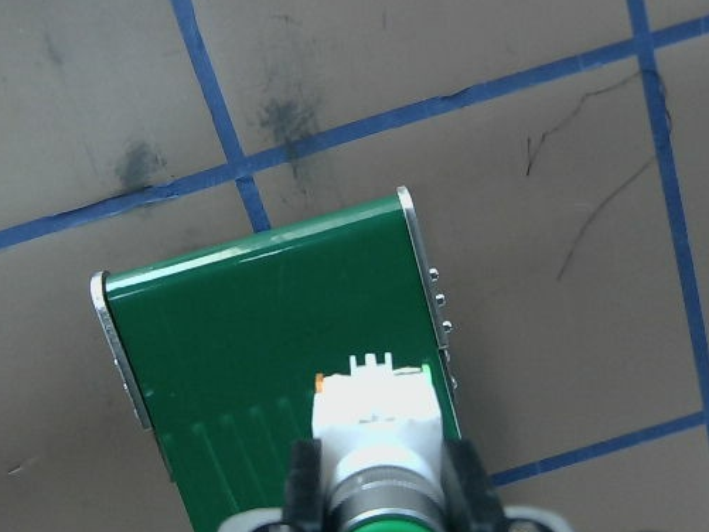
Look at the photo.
(1) What's the distance from my viewpoint to the spot at column 667, row 367? I need it in inches.
Solution: 16.6 inches
(2) How far from the camera would you say the spot at column 173, row 280 is? I need it in inches.
Solution: 12.3 inches
(3) What distance separates the spot at column 551, row 13 from the camera? I need it in inches.
Solution: 14.3 inches
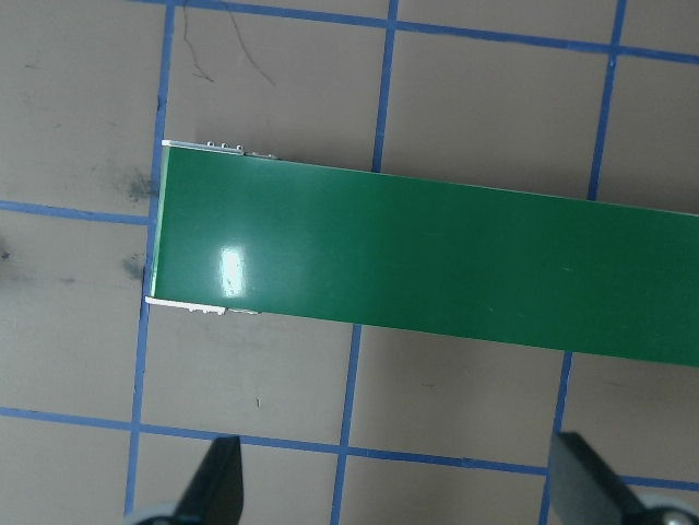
(4) What's the distance from my viewpoint to the spot at column 533, row 103? I need it in inches.
Solution: 21.7 inches
(5) How far from the camera would you say the spot at column 306, row 165 is? I need it in inches.
Solution: 19.2 inches
(6) What distance separates the spot at column 270, row 107 from the camera? I need it in inches.
Solution: 21.8 inches
